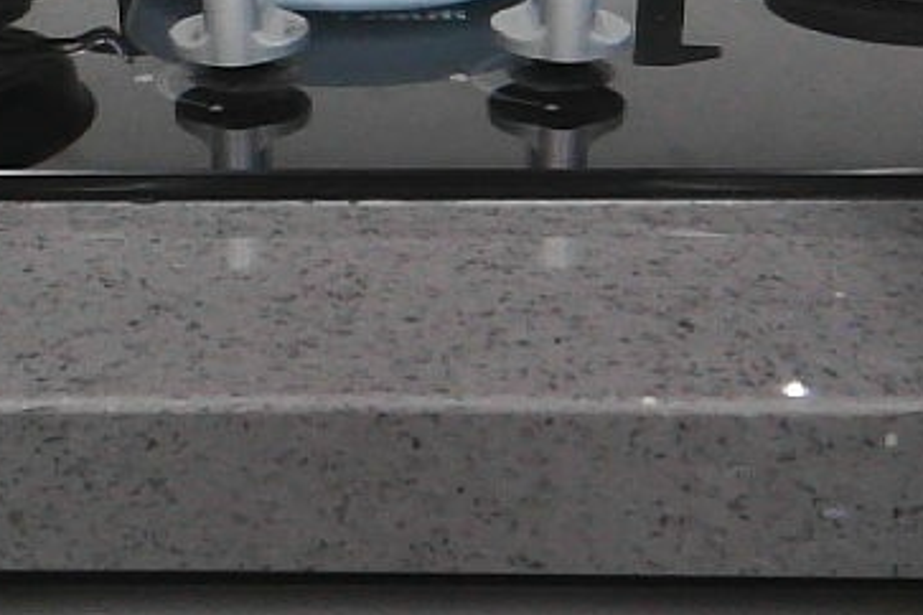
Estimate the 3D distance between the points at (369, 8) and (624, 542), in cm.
22.7
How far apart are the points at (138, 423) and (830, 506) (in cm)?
13.3
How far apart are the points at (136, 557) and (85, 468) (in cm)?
2.2
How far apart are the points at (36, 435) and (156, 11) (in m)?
0.252
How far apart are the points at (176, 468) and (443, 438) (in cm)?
5.1
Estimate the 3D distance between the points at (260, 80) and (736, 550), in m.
0.189
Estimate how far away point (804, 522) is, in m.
0.240
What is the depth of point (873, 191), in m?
0.310
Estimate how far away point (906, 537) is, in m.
0.241
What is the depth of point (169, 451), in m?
0.236
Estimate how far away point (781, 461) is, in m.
0.235
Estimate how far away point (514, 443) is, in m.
0.234
